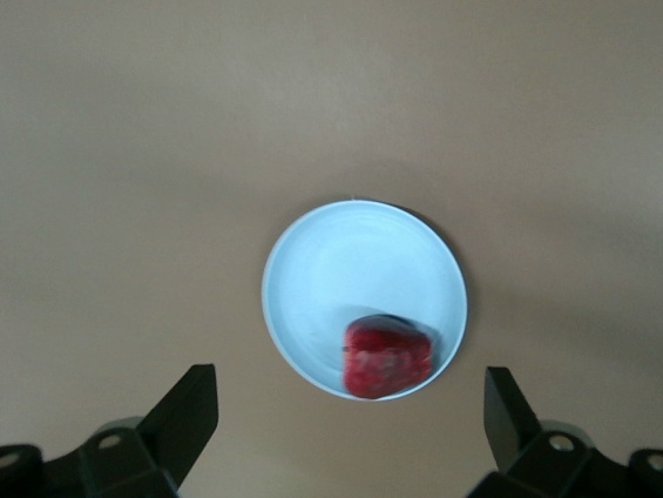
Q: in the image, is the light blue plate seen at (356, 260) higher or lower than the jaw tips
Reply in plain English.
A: The light blue plate seen at (356, 260) is higher in the image.
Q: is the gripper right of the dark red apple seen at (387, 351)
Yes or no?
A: No
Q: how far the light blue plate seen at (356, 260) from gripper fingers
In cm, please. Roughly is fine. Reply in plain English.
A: Straight-line range from the fingertips to the light blue plate seen at (356, 260): 28 cm.
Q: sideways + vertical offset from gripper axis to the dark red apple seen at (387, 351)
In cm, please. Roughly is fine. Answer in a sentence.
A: To center the dark red apple seen at (387, 351) on the tool axis, the gripper moves 2 cm to the right and 7 cm down.
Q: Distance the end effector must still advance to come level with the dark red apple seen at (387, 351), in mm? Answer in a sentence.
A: The gripper's remaining advance to be level with the dark red apple seen at (387, 351) is 233 mm.
